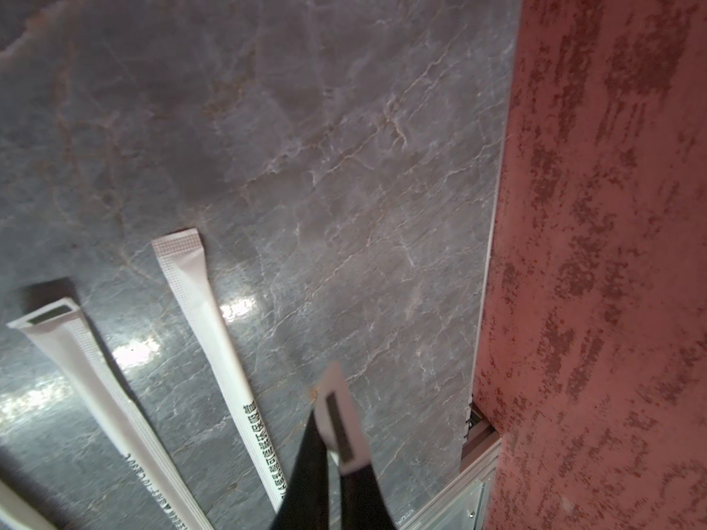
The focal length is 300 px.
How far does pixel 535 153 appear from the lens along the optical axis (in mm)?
241

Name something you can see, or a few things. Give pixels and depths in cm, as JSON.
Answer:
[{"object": "red wall", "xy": [629, 230], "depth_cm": 20.7}]

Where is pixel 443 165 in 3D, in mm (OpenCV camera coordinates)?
(48, -50, 162)

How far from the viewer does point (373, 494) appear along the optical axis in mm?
66

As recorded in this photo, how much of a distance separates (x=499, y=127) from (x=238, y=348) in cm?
17.9

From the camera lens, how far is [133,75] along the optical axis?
81 mm

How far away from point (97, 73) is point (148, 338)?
84 millimetres

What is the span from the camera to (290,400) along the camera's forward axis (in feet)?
0.55

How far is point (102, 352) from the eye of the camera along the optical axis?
104mm

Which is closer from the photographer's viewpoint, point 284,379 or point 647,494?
point 284,379

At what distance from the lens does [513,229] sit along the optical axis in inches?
11.03

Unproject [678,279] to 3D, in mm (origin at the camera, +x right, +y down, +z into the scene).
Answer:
(199, 8, 196)

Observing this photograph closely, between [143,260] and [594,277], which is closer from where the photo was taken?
[143,260]

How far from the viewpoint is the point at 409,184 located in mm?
154

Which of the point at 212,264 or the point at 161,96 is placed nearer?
the point at 161,96

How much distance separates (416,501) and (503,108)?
0.36 metres

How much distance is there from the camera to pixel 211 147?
9.9 centimetres

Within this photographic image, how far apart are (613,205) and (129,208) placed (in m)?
0.27
